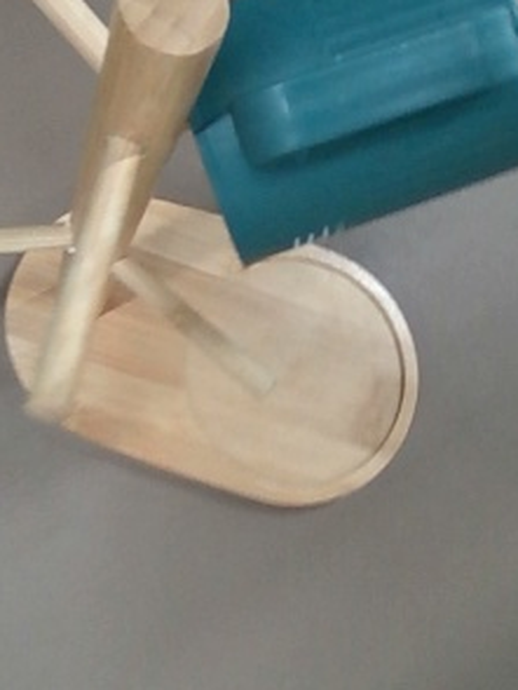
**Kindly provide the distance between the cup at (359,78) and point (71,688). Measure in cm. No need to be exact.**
about 32 centimetres

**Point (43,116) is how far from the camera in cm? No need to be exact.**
about 48 centimetres

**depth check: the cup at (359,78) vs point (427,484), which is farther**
point (427,484)

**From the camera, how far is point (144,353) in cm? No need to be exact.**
about 46 centimetres

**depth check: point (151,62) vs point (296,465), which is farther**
point (296,465)

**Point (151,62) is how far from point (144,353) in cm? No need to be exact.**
about 28 centimetres

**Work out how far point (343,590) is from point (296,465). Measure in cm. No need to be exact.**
about 7 centimetres

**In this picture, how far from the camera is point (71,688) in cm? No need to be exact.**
about 43 centimetres

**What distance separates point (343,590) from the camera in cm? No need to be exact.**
about 47 centimetres

